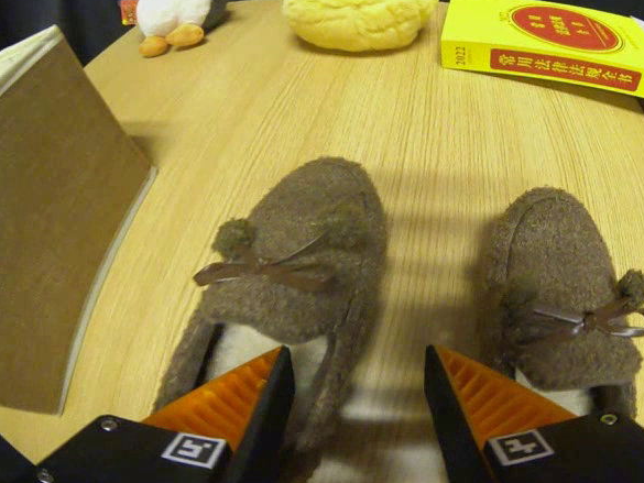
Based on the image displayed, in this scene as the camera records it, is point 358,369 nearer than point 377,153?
Yes

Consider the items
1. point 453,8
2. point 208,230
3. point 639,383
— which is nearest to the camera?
point 639,383

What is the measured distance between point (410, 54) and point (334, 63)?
8.4 cm

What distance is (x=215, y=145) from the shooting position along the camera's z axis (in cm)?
31.1

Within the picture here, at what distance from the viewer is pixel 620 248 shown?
0.20 m

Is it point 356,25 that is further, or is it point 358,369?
point 356,25

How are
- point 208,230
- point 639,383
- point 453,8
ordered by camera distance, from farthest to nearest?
point 453,8, point 208,230, point 639,383

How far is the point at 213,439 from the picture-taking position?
3.00 inches

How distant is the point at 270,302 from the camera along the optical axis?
156 mm

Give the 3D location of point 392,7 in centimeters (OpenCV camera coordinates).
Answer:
(6.2, -25.8, 27.5)

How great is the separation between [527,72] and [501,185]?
0.17 m

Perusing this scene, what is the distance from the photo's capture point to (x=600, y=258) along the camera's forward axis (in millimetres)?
142

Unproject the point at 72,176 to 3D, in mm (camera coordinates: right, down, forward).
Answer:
(-175, -45, 204)

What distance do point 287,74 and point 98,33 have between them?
0.72 metres

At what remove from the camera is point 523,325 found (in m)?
0.13

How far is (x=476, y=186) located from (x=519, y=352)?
15.8 centimetres

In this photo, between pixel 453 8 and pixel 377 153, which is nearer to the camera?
pixel 377 153

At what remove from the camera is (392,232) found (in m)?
0.24

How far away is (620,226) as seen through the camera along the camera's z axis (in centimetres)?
20.7

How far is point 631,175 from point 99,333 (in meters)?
0.46

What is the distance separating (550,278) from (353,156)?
186 mm

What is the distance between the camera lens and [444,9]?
0.37 meters

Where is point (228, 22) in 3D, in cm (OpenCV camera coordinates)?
(-15.4, -37.1, 43.9)
